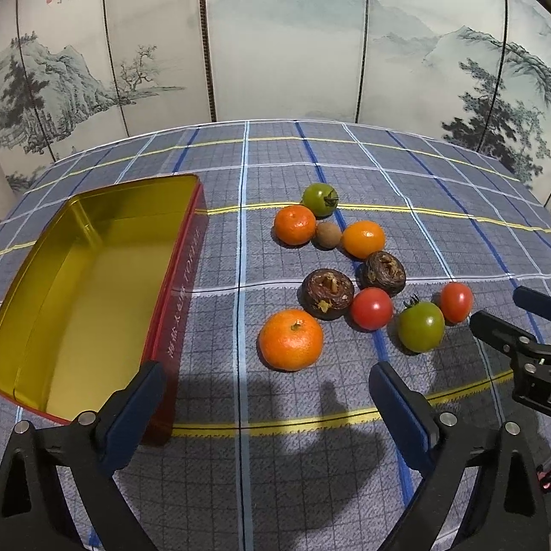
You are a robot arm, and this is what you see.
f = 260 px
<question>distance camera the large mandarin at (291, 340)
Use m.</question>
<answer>It's about 0.15 m away.</answer>
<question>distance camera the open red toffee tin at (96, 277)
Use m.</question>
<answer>It's about 0.22 m away.</answer>
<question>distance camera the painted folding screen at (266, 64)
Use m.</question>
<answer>It's about 0.60 m away.</answer>
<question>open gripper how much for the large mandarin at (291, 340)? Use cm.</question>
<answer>Around 4 cm, I'd say.</answer>
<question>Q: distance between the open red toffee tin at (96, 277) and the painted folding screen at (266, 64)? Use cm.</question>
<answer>About 80 cm apart.</answer>
